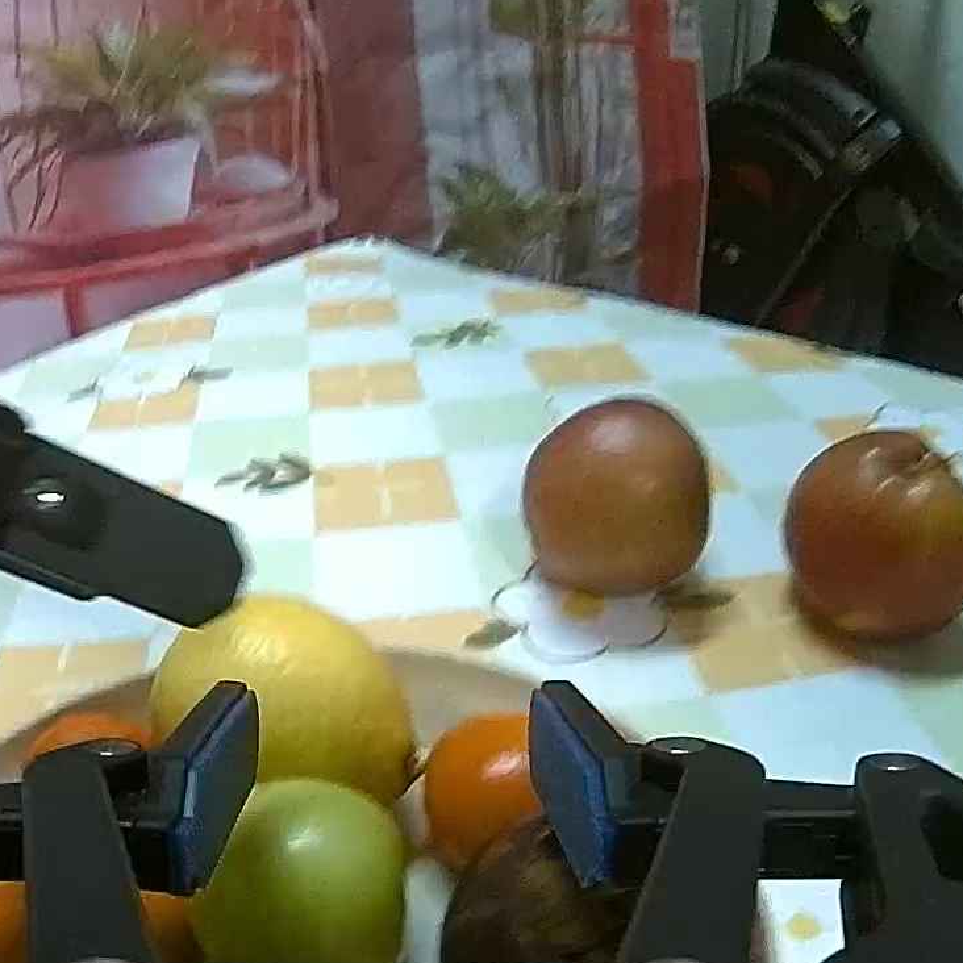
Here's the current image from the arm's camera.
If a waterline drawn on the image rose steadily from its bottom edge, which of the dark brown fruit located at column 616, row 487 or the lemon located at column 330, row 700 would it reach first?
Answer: The lemon
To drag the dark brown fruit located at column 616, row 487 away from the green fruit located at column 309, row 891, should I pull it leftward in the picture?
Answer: No
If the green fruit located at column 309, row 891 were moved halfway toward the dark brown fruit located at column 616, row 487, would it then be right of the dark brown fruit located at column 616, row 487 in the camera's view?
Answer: No
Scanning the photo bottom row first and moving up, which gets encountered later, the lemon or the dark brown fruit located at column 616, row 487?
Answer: The dark brown fruit
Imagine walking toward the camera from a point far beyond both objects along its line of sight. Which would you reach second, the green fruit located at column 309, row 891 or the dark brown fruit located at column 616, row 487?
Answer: The green fruit
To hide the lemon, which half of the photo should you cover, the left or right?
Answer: Left
